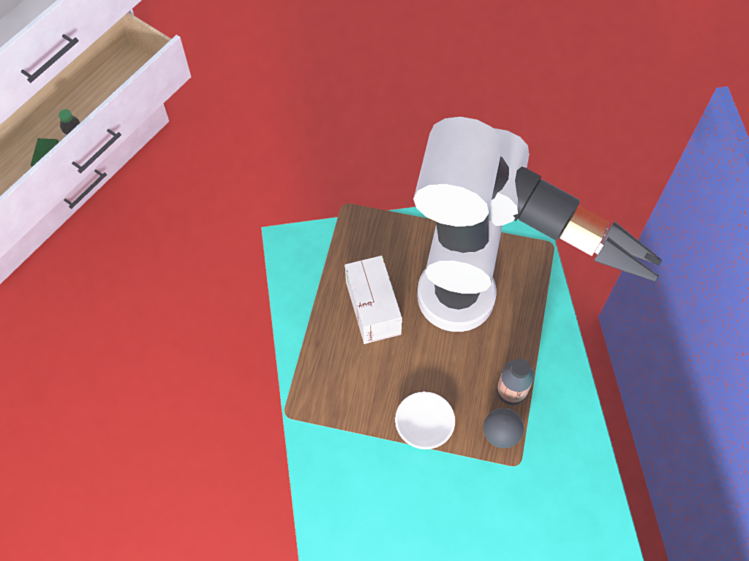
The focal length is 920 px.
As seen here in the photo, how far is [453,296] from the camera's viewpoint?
5.209 feet

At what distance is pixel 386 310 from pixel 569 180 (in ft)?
4.02

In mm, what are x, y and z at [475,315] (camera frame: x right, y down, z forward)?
(179, 61, 1626)

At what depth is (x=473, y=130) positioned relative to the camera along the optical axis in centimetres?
129.5

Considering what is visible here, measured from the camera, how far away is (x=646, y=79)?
2800mm

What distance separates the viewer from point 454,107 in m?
2.75

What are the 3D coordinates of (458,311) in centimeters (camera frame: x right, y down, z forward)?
(14.9, 5.5, 163.0)

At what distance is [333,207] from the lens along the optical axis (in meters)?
2.60

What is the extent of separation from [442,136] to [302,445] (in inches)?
23.24

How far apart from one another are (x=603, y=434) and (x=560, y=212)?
1.335 ft

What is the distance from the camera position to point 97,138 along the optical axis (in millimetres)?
2207

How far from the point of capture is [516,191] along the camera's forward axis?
143.3 cm

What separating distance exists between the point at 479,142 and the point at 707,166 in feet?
1.94

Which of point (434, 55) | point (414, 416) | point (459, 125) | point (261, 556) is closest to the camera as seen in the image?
point (459, 125)

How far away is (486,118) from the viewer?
2735 mm

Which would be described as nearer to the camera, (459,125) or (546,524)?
(459,125)

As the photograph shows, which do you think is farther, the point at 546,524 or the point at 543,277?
the point at 543,277
